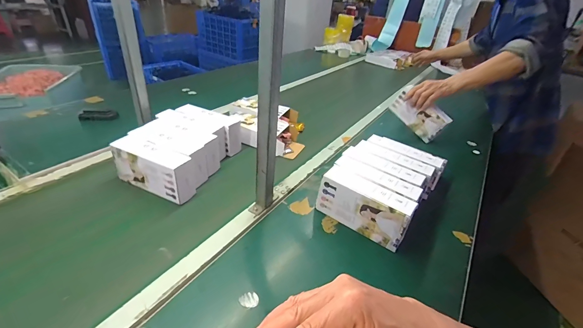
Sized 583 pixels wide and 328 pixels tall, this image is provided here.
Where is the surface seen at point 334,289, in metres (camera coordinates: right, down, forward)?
(0.036, 0.105, 0.245)

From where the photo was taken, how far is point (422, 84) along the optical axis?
923 mm

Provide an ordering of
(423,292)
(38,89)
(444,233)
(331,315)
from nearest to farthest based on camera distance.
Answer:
1. (331,315)
2. (423,292)
3. (444,233)
4. (38,89)

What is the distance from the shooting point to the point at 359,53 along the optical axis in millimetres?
2091

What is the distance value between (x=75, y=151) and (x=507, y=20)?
5.286 ft

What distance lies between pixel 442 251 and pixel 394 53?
1.665m

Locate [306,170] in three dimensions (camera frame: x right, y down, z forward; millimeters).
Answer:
(40, 17, 794)

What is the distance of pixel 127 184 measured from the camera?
684 millimetres

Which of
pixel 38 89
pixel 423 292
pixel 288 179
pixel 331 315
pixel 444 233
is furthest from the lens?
pixel 38 89

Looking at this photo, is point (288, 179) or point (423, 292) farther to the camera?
point (288, 179)

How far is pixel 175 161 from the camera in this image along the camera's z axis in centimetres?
61.4

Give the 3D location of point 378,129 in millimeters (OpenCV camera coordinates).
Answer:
(319, -127, 1064)

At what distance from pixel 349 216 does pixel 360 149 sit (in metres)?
0.181

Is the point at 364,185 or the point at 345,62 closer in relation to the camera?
the point at 364,185

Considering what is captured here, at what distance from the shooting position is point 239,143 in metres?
0.829

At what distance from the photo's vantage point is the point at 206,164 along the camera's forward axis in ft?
2.286

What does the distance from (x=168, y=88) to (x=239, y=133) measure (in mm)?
530

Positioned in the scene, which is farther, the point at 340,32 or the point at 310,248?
the point at 340,32

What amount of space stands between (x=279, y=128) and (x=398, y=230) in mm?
456

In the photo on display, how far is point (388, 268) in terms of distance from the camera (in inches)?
22.32

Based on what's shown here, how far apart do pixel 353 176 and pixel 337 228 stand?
0.115 metres

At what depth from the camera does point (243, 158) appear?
780 mm

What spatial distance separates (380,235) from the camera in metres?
0.585
